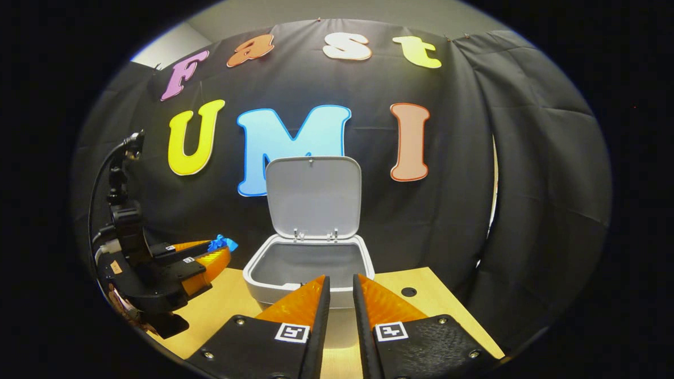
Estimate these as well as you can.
Measured from the camera, the point at column 234, row 175 sits behind the point at column 341, row 270 by 0.092 m.
The distance from the camera to the point at column 345, row 281 is 0.424 m.
The depth at the point at column 298, row 250 is 0.391 m.
Measured from the camera, the point at column 282, row 166 is 0.343 m away.
